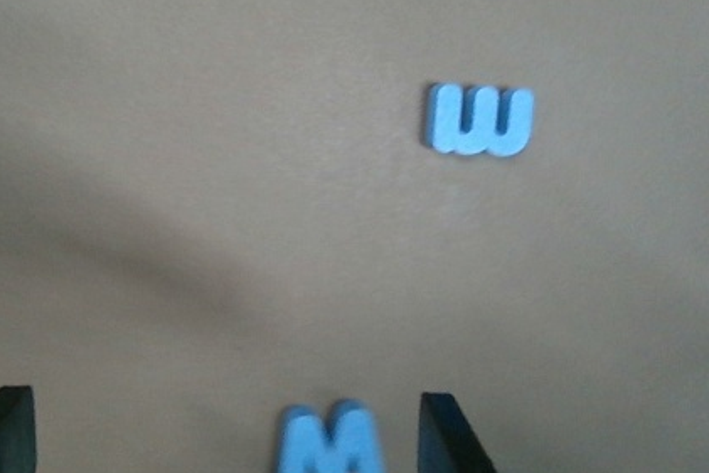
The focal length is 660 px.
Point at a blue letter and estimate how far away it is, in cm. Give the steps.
Position in the image: (344, 451)
Opposite edges: (280, 453), (378, 439)
Size in the image = sqrt((378 - 280)^2 + (453 - 439)^2) = 99 px
Real size ≈ 3.7 cm
Depth = focal length * real size / size in the image = 660 * 3.7 / 99 = 24.7 cm
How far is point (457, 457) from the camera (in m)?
0.121
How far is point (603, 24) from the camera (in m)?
0.243
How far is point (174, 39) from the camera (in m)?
0.217
